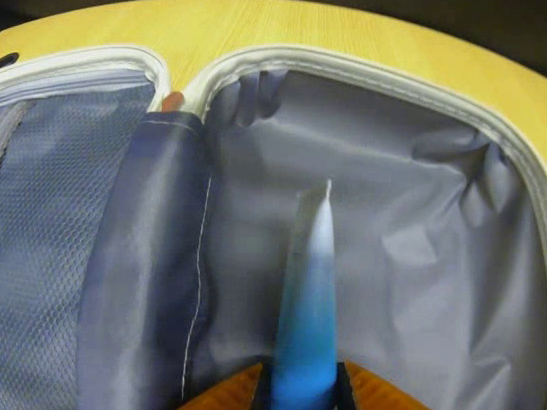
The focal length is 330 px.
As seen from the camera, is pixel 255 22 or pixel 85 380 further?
pixel 255 22

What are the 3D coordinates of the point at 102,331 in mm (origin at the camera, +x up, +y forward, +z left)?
(-42, 82, 55)

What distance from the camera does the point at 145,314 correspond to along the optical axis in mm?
91

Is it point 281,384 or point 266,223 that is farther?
point 266,223

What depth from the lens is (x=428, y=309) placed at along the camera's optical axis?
0.15 m

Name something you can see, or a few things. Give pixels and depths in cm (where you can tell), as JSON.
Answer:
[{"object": "open suitcase", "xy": [371, 84], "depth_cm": 15.6}, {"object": "tube", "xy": [308, 309]}]

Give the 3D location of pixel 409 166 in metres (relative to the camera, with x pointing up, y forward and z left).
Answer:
(0.029, 0.185, -0.084)

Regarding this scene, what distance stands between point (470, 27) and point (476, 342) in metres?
0.43

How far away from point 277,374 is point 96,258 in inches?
3.41

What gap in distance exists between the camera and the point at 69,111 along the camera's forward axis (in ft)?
0.49

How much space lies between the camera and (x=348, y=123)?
0.590 ft

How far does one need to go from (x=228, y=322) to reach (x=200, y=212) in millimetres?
59

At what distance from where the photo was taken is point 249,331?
0.14 m

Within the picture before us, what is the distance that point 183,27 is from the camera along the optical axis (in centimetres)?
26.3

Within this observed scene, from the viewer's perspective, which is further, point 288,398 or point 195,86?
point 195,86

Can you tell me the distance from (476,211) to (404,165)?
0.191 feet

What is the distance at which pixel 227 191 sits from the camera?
6.43 inches

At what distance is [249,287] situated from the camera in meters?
0.14
